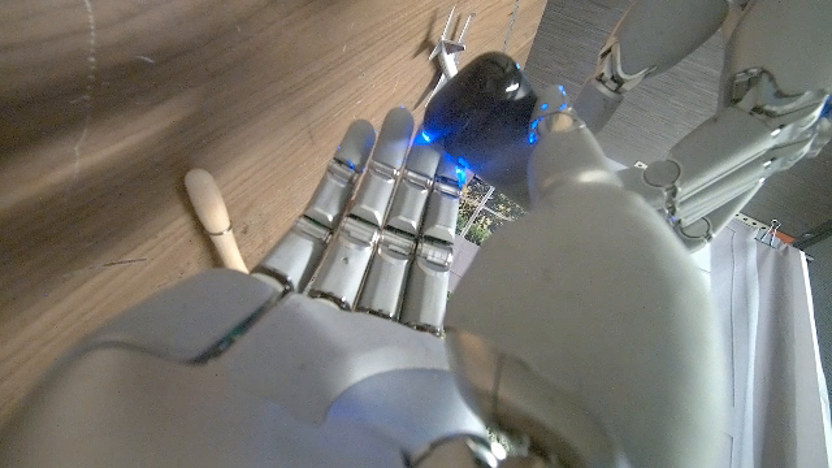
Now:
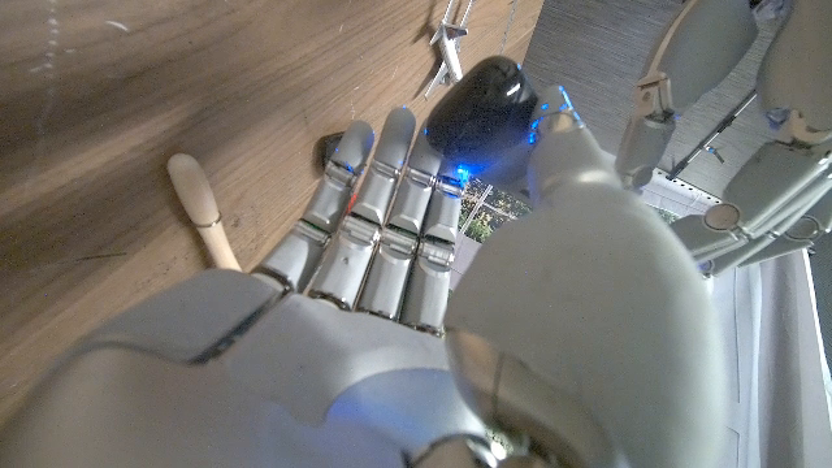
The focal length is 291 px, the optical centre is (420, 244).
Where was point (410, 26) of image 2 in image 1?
[410, 43]
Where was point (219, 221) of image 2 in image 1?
[229, 229]
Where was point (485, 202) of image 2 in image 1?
[485, 206]
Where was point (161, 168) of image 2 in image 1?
[179, 182]
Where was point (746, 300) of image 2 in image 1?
[743, 306]
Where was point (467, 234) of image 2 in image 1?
[467, 238]
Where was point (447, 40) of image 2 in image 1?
[446, 55]
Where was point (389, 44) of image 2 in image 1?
[390, 60]
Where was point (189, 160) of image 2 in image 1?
[203, 174]
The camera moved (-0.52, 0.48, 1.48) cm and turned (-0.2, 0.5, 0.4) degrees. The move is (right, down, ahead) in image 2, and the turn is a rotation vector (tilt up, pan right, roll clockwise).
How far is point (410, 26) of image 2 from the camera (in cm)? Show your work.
Match in image 1: (410, 43)
Lens distortion: small, but non-square pixels can throw off triangulation
Estimated depth ~ 30.8 cm
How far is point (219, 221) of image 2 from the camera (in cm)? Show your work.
Match in image 1: (229, 229)
Lens distortion: small
Without the rotation = (229, 229) rotated by (0.2, -0.5, -0.4) degrees = (225, 229)
Shift in y = 229 - 221 = 8 px, too small to triangulate
Estimated depth ~ 20.3 cm
